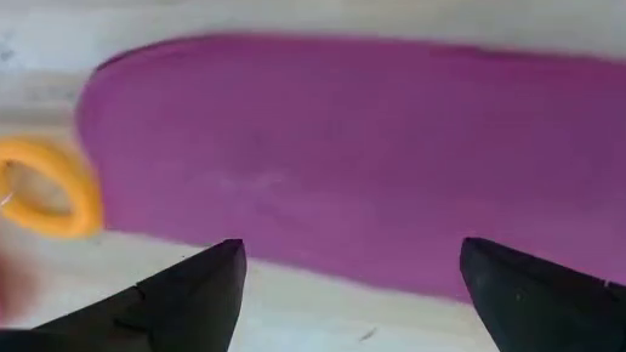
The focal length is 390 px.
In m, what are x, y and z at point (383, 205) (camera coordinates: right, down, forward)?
(0.028, 0.012, 0.154)

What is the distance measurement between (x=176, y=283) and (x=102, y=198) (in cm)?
14.5

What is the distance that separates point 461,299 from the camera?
16.1 centimetres

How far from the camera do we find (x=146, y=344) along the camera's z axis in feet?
0.18

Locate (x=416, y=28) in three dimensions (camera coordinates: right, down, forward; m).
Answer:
(0.032, -0.046, 0.125)

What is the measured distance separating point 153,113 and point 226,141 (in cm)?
3.5

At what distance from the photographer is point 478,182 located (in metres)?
0.14

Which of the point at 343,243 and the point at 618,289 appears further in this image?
the point at 343,243

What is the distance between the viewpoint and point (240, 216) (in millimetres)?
173

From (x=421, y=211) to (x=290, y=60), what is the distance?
0.07 metres

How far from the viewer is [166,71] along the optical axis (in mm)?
156

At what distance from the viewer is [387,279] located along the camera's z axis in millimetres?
168

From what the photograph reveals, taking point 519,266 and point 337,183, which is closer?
point 519,266

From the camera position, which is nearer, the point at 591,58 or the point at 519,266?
the point at 519,266

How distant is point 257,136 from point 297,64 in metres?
0.03

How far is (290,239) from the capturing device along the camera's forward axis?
0.566ft

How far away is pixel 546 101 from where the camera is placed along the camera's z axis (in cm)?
12.4
